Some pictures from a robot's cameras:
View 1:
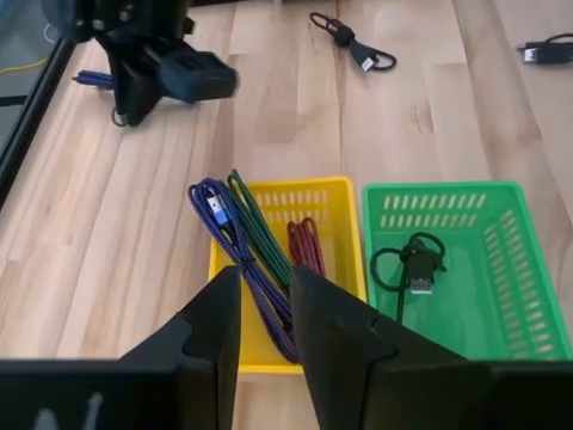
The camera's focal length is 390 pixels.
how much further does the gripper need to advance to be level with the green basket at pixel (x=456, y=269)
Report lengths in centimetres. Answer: 18.7 centimeters
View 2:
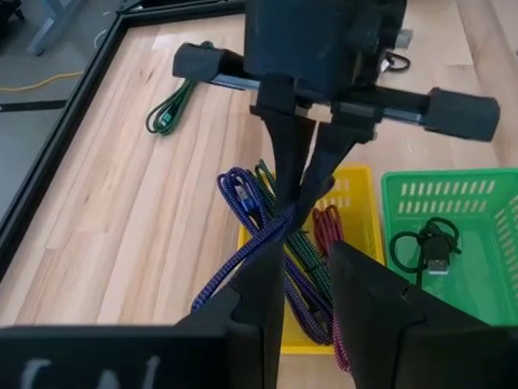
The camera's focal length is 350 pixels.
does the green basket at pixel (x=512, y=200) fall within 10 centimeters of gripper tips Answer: no
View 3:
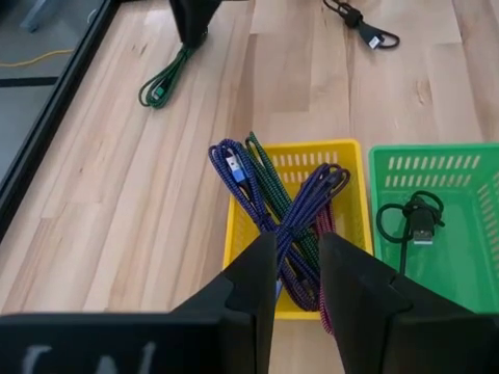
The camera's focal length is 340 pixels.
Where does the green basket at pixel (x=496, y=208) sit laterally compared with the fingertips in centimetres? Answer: 18.0 centimeters to the right
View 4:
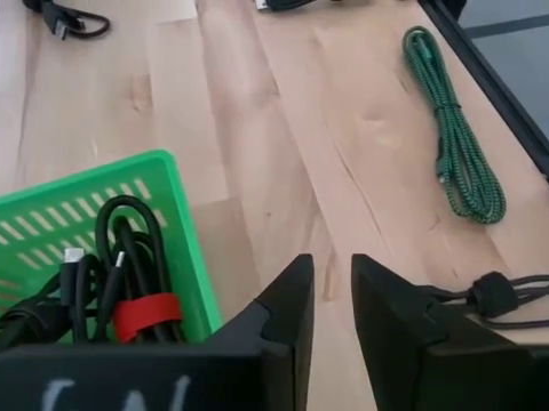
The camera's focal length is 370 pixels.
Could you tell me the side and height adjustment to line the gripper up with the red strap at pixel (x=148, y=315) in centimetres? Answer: 7.8 centimeters to the left, 4.5 centimeters down
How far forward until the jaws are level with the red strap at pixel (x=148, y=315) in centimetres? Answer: 4.1 centimeters
